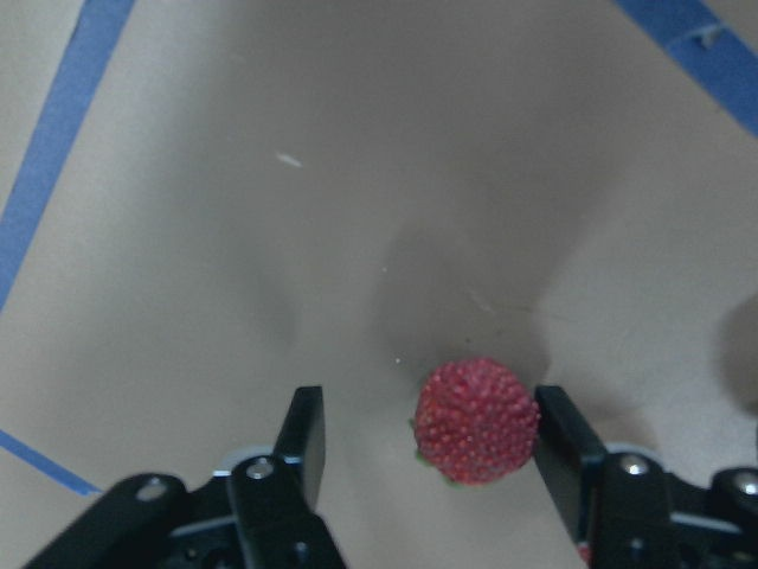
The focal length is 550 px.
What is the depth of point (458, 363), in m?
0.144
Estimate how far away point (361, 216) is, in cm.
13.5
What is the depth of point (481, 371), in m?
0.136
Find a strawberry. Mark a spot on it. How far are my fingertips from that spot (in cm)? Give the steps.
Where the fingertips would meet: at (427, 417), depth: about 15.9 cm
Strawberry: at (477, 417), depth: about 13.0 cm
Ahead = object depth - fingertip depth = 13.0 - 15.9 = -2.9 cm
Right of the fingertips: about 1.0 cm
Down from the fingertips: about -0.7 cm
Straight-line distance = sqrt(ahead^2 + right^2 + down^2) = sqrt((-2.9)^2 + 1.0^2 + (-0.7)^2) = 3.1 cm
